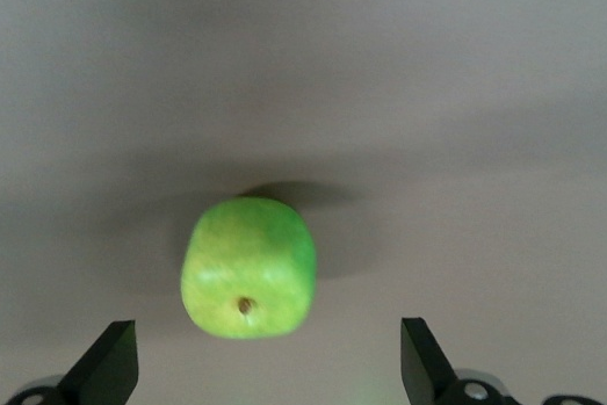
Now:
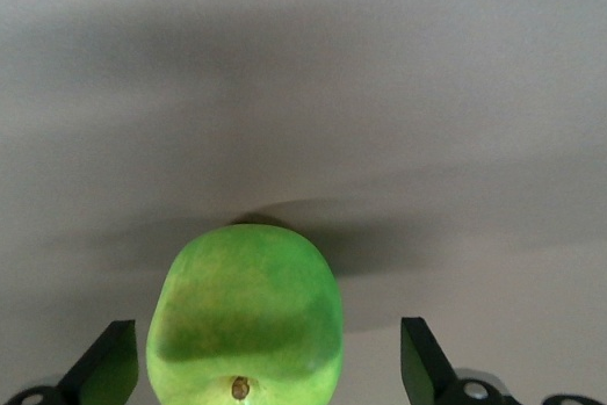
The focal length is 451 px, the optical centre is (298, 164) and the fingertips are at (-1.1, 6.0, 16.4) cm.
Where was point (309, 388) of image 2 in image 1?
[291, 306]
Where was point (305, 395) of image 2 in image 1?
[288, 311]
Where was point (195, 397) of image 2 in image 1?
[215, 311]
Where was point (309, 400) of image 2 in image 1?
[291, 315]
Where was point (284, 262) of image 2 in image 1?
[277, 224]
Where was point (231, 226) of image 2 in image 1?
[239, 198]
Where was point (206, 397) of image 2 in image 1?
[221, 311]
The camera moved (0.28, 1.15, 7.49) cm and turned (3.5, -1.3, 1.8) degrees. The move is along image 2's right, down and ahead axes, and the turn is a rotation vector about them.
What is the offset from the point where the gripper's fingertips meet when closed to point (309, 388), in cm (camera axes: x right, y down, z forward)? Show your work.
Same point in image 1: (291, 306)
Lens distortion: small
With the camera's turn undone = (291, 306) rotated by (-3.5, 1.3, -1.8) degrees = (306, 337)
Shift in y = 337 − 388 = -51 px
Pixels from centre = 337 − 164 = 173 px
Depth = (focal length × move down − pixels from centre × move ahead) ÷ shift = (451 × 1.15 − 173 × 7.49) ÷ (-51) = (518.65 − 1295.77) ÷ (-51) = -777.12 ÷ (-51) = 15.2 cm
Right of the camera = (x − centre x) × depth ÷ focal length = (309 − 298) × 15.2 ÷ 451 = 0.4 cm
Down from the camera = (y − centre y) × depth ÷ focal length = (388 − 164) × 15.2 ÷ 451 = 7.5 cm
Offset = (right, down, depth) − fingertips = (0.4, 7.5, 15.2) − (-1.1, 6.0, 16.4) = (1.5, 1.5, -1.2) cm
Would closing now pinch that exact spot? maybe
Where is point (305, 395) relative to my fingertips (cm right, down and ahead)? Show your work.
Same point in image 1: (288, 311)
Lens distortion: small
With the camera's turn undone = (288, 311) rotated by (-3.5, 1.3, -1.8) degrees = (303, 342)
Shift in y = 342 − 395 = -53 px
Pixels from centre = 342 − 164 = 178 px
Depth = (focal length × move down − pixels from centre × move ahead) ÷ shift = (451 × 1.15 − 178 × 7.49) ÷ (-53) = (518.65 − 1333.22) ÷ (-53) = -814.57 ÷ (-53) = 15.4 cm
Right of the camera = (x − centre x) × depth ÷ focal length = (305 − 298) × 15.4 ÷ 451 = 0.2 cm
Down from the camera = (y − centre y) × depth ÷ focal length = (395 − 164) × 15.4 ÷ 451 = 7.9 cm
Offset = (right, down, depth) − fingertips = (0.2, 7.9, 15.4) − (-1.1, 6.0, 16.4) = (1.3, 1.9, -1.0) cm
Would closing now pinch that exact spot? no
